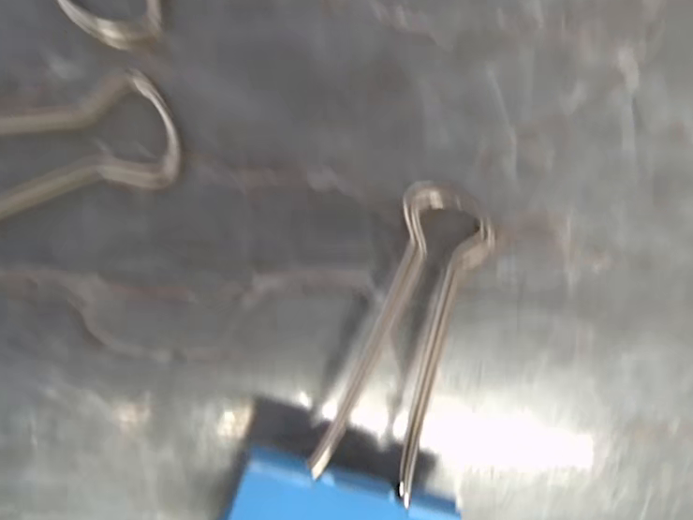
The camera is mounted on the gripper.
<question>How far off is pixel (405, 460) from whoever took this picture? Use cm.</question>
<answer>Around 15.8 centimetres.</answer>
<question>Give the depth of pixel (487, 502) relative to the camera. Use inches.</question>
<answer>Around 6.5 inches.</answer>
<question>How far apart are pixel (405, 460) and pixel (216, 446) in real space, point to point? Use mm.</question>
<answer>Around 45 millimetres.</answer>
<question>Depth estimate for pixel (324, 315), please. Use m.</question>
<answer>Around 0.150 metres.</answer>
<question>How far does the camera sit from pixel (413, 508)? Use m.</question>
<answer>Around 0.147 metres.</answer>
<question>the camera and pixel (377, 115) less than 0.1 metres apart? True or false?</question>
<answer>False.</answer>
